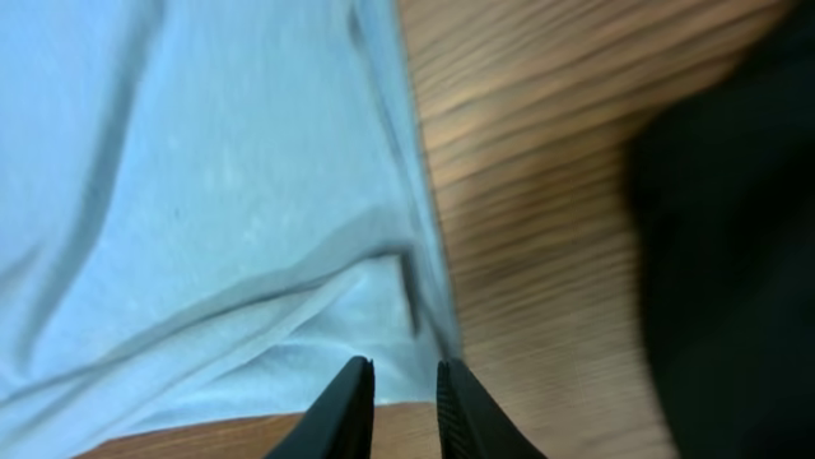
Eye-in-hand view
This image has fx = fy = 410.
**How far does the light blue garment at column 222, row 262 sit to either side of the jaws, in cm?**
Maybe 9.2cm left.

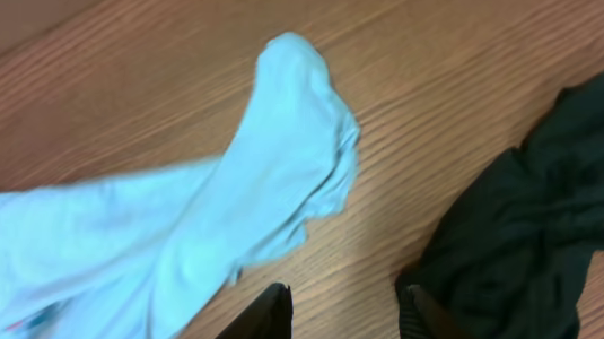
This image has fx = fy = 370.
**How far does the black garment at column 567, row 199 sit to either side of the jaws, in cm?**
Maybe 20.3cm right.

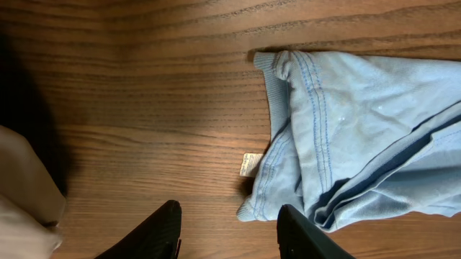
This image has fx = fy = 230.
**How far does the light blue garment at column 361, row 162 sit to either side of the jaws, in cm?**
Maybe 12.2cm right.

